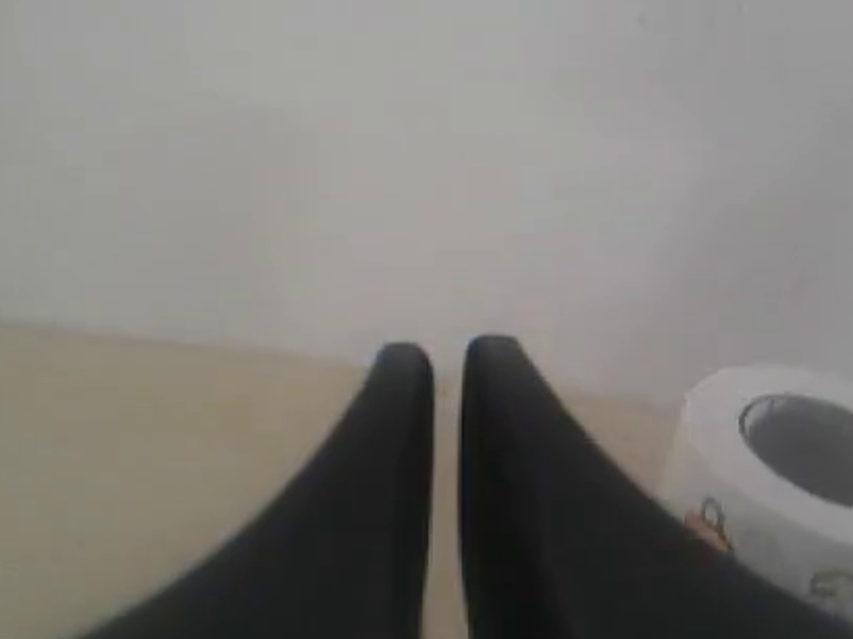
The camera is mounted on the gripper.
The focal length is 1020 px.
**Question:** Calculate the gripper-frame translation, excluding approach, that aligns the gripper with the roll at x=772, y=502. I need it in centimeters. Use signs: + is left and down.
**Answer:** [-7.7, +8.7]

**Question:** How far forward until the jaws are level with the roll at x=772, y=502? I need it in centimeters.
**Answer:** 10.6

